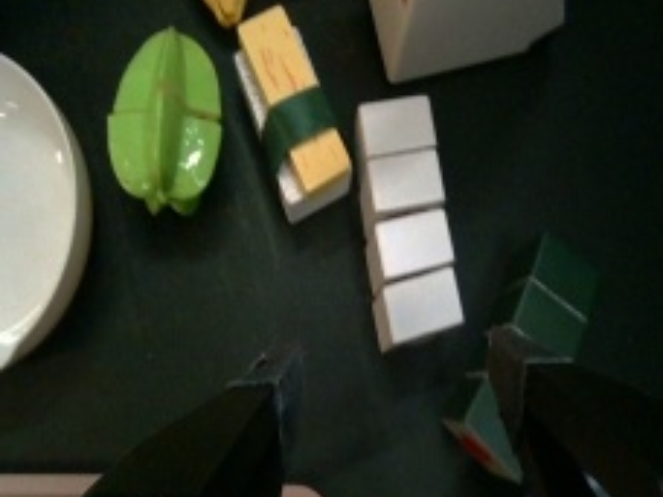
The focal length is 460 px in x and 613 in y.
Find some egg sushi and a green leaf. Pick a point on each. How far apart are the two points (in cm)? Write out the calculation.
Egg sushi: pixel (286, 108), depth ≈ 22.0 cm
Green leaf: pixel (164, 114), depth ≈ 19.9 cm
Offset across the image ≈ 5.0 cm
Depth offset = 22.0 - 19.9 = 2.1 cm
Straight-line distance = √(offset across the image² + depth offset²) = √(5.0² + 2.1²) = 5.4 cm
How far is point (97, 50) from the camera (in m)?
0.241
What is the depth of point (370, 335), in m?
0.239
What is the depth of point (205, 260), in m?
0.232
